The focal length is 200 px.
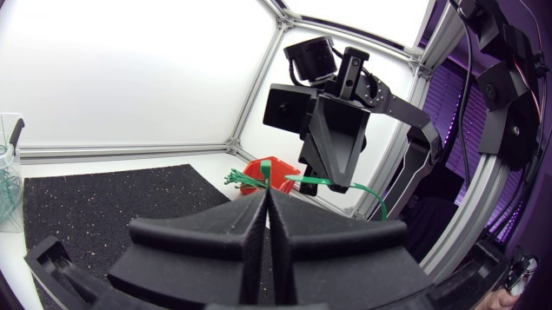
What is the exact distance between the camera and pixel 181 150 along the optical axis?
2.404 feet

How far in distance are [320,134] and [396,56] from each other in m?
0.80

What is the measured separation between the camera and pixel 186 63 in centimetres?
59.2

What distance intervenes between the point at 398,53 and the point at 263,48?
0.65 m

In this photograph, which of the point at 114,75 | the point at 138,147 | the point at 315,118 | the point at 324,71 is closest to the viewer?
the point at 315,118

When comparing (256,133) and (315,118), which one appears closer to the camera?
(315,118)

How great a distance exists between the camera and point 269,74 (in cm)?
93.9

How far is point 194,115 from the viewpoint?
75.0cm

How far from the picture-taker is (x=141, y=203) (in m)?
0.39

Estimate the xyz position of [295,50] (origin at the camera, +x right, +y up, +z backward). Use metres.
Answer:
(0.026, 0.135, -0.231)

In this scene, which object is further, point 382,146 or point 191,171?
point 382,146

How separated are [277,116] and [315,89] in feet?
0.18

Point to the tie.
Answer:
(372,193)

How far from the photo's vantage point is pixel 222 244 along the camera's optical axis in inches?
1.52

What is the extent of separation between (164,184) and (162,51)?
41.9 centimetres

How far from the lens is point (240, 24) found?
2.230ft

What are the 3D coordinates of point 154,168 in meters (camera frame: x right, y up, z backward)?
(-0.404, -0.050, -0.568)

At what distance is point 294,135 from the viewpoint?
91.4 cm
